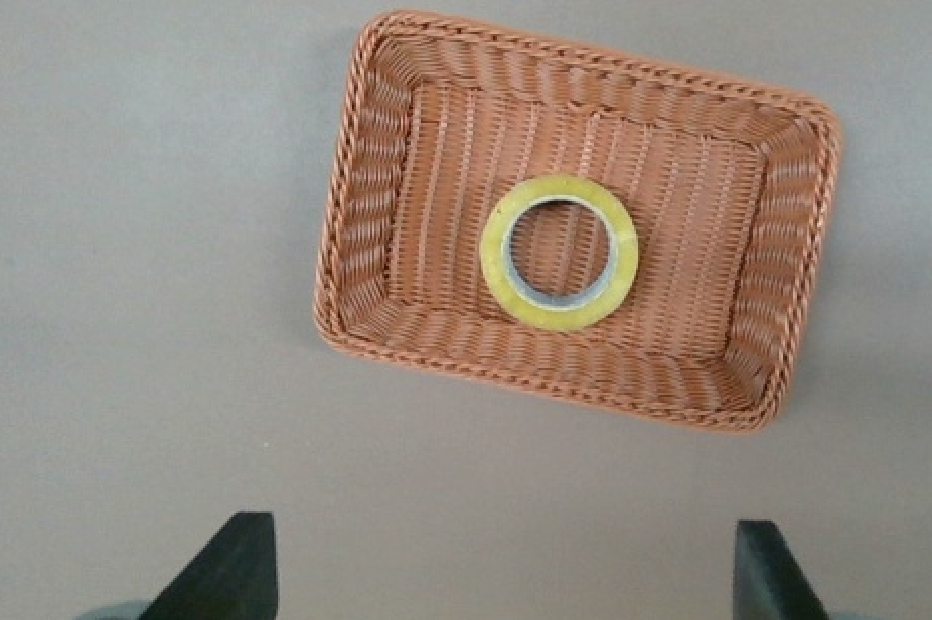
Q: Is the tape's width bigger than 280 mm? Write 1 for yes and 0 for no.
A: 0
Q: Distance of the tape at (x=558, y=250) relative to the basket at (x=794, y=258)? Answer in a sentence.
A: That's roughly 176 mm.
